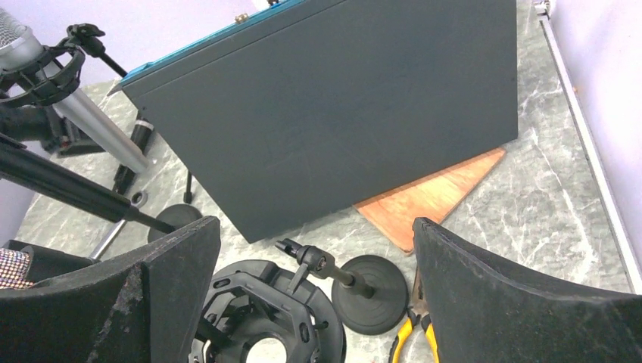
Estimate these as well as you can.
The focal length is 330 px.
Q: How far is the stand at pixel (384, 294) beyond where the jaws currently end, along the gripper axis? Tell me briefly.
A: 9.0 cm forward.
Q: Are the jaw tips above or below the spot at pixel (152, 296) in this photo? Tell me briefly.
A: The jaw tips appear above the spot at pixel (152, 296) in the photo.
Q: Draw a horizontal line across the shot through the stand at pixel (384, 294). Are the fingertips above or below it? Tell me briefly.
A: In the shot, the fingertips are above the stand at pixel (384, 294).
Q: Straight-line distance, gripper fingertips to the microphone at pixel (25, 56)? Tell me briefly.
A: 36.9 cm.
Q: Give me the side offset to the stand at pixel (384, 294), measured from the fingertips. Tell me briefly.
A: Probably 8.5 cm to the right.
